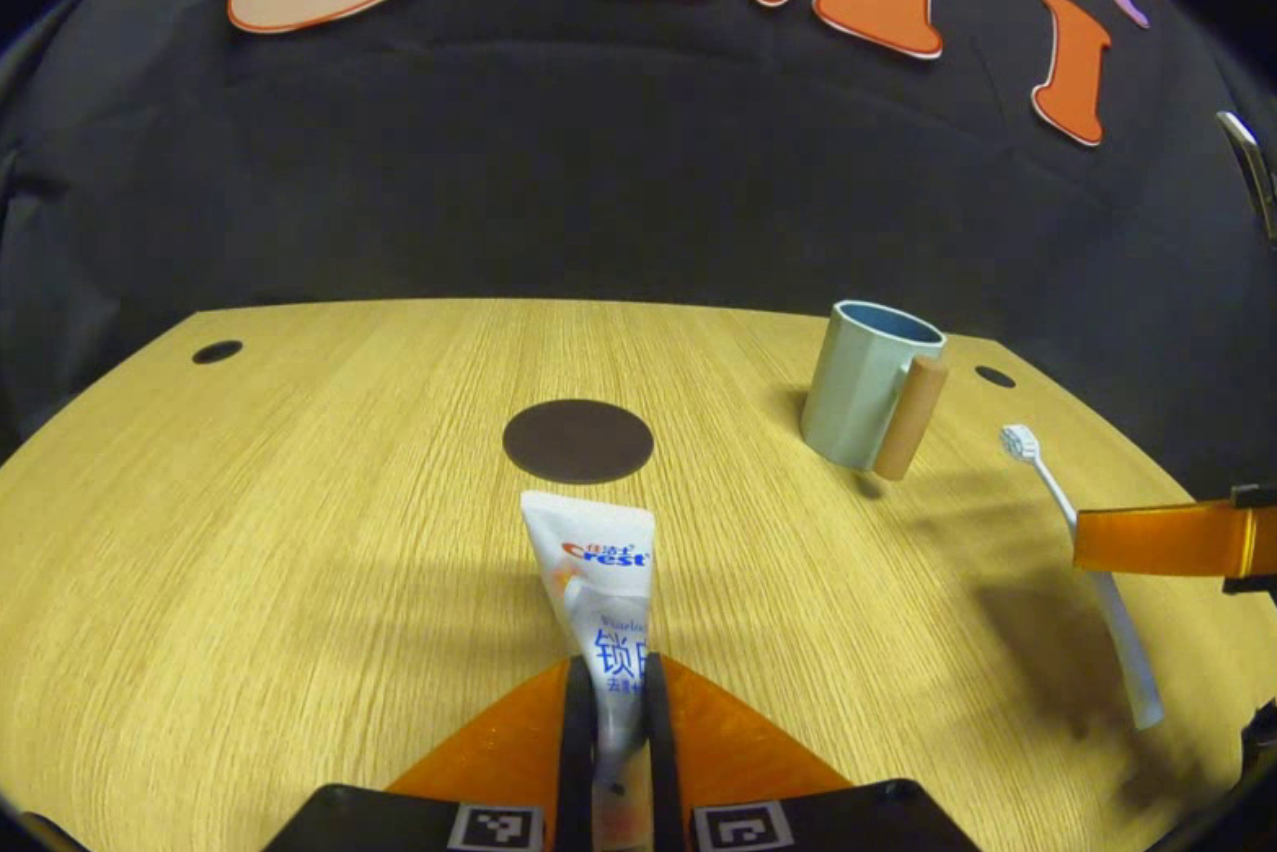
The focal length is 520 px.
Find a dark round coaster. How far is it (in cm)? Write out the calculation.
Location: (576, 441)
Opposite edges: (503, 442), (653, 442)
Apparent size = 653 - 503 = 150 px
Physical size ~ 9.8 cm
Depth = focal length * physical size / apparent size = 520 * 9.8 / 150 = 34.0 cm
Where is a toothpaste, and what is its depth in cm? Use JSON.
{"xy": [605, 601], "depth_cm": 13.5}
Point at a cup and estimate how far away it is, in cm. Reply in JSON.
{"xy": [881, 372], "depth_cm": 28.9}
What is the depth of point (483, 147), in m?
0.424
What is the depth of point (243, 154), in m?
0.370
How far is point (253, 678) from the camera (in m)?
0.164
